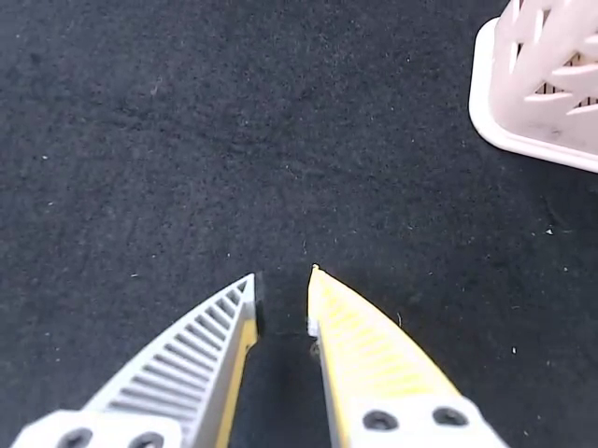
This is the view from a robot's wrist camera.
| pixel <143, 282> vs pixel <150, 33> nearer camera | Pixel <143, 282> |
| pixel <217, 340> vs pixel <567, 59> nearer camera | Pixel <217, 340> |
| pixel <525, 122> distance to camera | 166 mm |
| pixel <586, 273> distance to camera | 161 mm |
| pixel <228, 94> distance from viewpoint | 174 mm |
